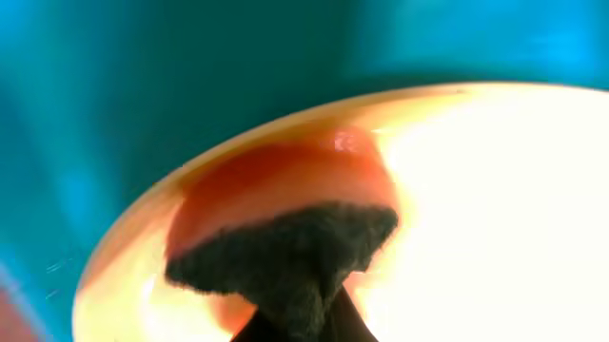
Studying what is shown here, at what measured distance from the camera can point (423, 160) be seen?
3.71 inches

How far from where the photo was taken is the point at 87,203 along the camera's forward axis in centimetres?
9.7

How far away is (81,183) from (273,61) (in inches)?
2.76

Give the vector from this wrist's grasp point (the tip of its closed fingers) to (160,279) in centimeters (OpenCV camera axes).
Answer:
(-4.9, 0.4, 1.1)

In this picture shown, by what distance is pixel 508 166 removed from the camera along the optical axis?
94 mm

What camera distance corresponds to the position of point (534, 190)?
0.097m

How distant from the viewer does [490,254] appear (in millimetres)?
111

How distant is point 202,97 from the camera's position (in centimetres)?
8.3

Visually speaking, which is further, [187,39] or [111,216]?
[111,216]

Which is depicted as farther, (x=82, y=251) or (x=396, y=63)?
(x=82, y=251)

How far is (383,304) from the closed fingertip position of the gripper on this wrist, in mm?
46

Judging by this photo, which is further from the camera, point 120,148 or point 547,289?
point 547,289

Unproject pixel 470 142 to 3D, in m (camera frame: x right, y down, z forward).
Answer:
(0.048, -0.009, 0.090)

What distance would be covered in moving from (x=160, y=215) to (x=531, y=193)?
118mm

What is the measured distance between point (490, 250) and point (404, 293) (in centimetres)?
3.5

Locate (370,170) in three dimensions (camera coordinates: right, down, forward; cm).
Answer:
(1.9, -0.1, 9.3)

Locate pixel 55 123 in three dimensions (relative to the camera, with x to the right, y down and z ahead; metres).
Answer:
(-0.068, -0.013, 0.083)

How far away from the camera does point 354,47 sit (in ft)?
0.248

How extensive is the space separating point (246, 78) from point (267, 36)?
12 mm

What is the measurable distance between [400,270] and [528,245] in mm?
45

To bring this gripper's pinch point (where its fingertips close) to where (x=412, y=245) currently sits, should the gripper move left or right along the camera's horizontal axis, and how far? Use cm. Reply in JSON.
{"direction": "right", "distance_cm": 3.9}

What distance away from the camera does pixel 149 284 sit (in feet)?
0.354

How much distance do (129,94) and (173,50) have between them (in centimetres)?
1.8

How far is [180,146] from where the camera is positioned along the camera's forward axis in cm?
9.0

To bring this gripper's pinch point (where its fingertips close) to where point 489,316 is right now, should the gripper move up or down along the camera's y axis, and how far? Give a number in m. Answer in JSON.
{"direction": "down", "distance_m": 0.024}
